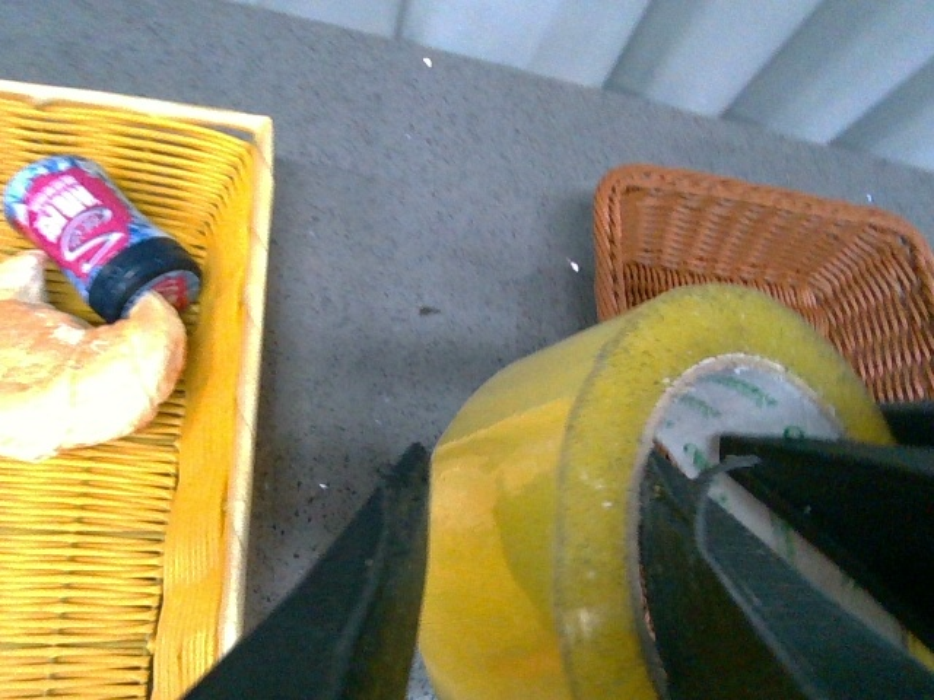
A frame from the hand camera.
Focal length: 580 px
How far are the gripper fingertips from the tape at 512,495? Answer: 0.3 in.
